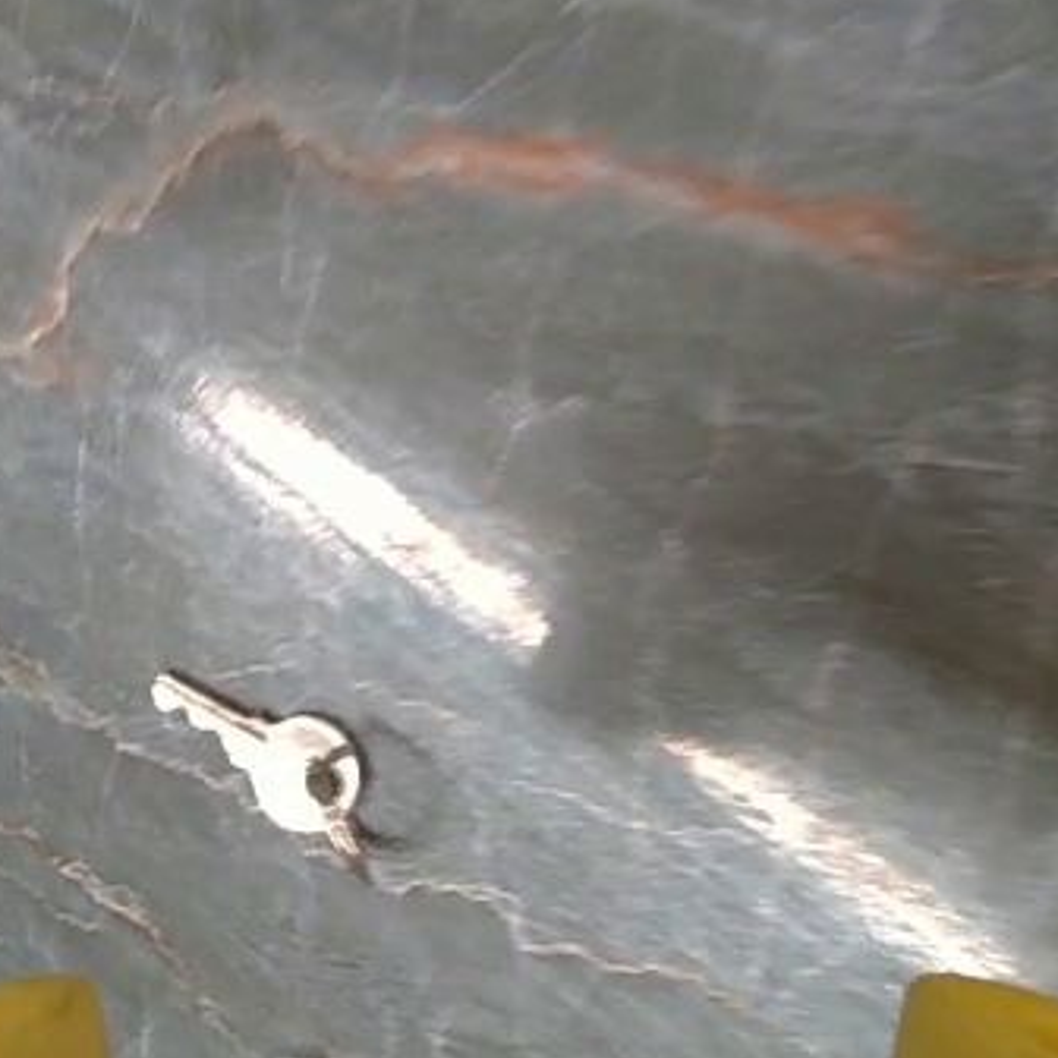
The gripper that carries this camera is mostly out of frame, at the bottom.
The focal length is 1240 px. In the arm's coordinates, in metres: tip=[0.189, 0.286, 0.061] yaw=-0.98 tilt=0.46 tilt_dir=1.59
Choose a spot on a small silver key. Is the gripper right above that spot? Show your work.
Small silver key: pixel (303, 766)
Going straight down, the gripper lands at: (660, 806)
Offset right in the picture ~ -0.044 m
Offset up in the picture ~ -0.001 m
Picture right, in the arm's axes = (cos(yaw), sin(yaw)) = (cos(-0.98), sin(-0.98)) = (0.557, -0.830)
Picture up, in the arm's axes = (-sin(yaw), cos(yaw)) = (0.830, 0.557)
Move = offset right * picture right + offset up * picture up = -0.044 * (0.557, -0.830) + (-0.001) * (0.830, 0.557) = (-0.025, 0.036) m
Goal = tip + move = (0.189, 0.286) + (-0.025, 0.036) = (0.164, 0.322) m
Length of the move = sqrt((-0.025)**2 + 0.036**2) = 0.044 m
Lined up (within 0.02 m)? 0.044 >= 0.02, so no
